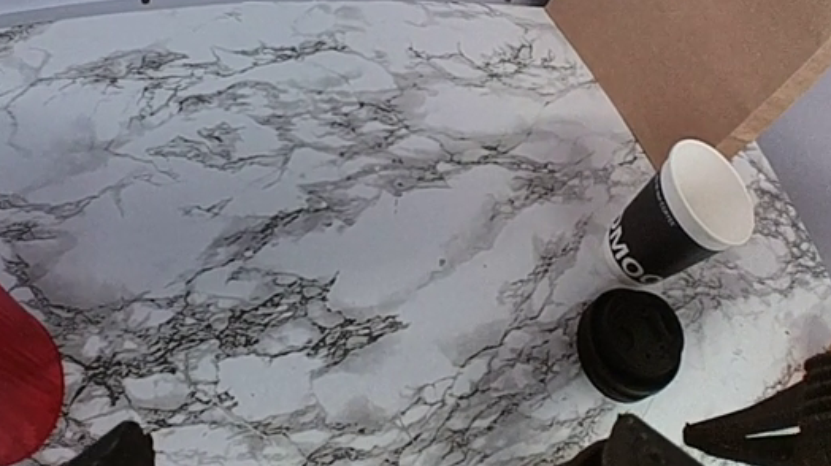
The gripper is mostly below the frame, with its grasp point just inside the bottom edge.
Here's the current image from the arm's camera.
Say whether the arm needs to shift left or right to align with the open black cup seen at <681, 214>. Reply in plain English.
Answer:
Horizontally, the open black cup seen at <681, 214> is offset from the gripper to the right.
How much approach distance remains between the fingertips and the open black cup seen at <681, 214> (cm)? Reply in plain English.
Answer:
Only counting the approach direction, the open black cup seen at <681, 214> is forward of the fingertip plane by 22.4 centimetres.
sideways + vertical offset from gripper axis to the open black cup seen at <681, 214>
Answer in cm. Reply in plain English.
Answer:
To line the gripper up with the open black cup seen at <681, 214> in its own frame, it should move 21.0 centimetres to the right and 7.3 centimetres down.
